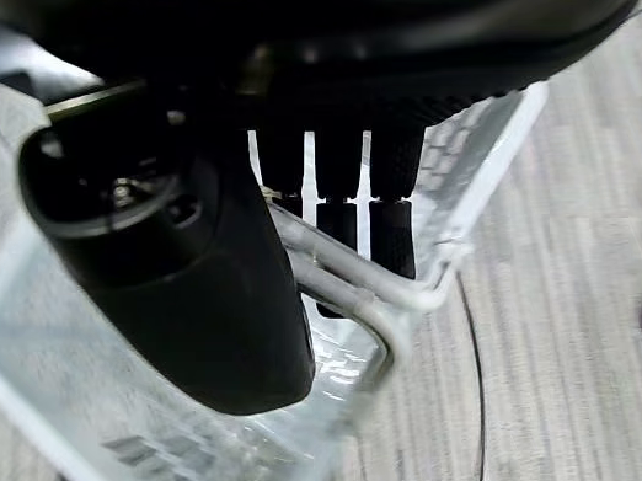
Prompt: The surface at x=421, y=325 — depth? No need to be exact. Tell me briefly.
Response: Depth: 26 in.

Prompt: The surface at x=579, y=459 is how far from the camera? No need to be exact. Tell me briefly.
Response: 25 in.

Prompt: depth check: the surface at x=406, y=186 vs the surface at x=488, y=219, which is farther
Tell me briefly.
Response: I'd go with the surface at x=488, y=219.

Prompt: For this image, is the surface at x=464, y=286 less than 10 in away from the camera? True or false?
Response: false

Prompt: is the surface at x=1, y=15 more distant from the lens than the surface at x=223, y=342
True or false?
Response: false

